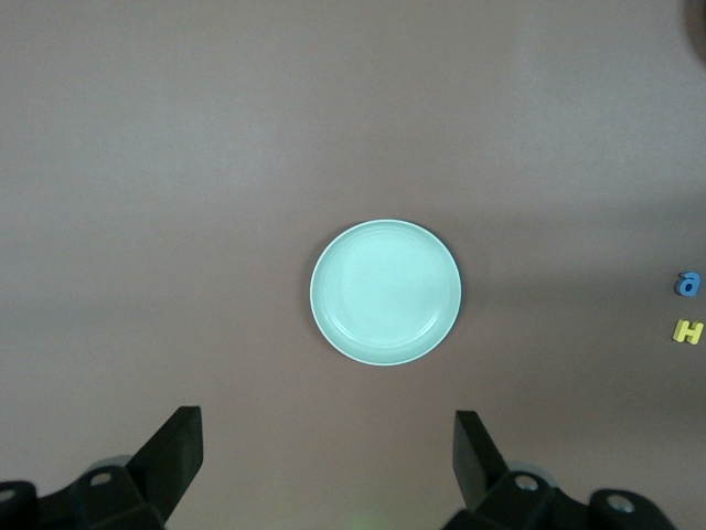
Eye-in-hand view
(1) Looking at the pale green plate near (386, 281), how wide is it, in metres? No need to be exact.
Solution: Roughly 0.20 m.
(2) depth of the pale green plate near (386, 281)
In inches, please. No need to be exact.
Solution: Roughly 23 in.
